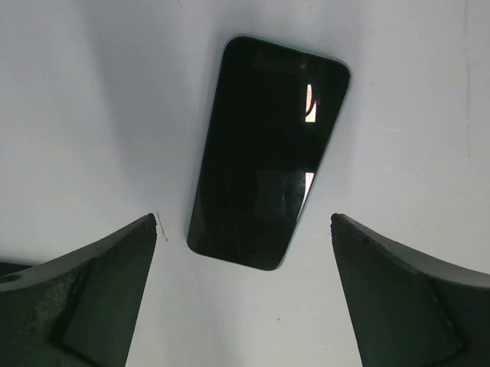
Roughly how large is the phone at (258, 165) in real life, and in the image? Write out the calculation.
Actual size ≈ 14.2 cm
Endpoints: (232, 261), (291, 49)
Apparent size = √((291 − 232)² + (261 − 49)²) = 220 px
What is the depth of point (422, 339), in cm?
7.4
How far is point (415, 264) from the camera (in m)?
0.08
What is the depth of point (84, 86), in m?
0.17
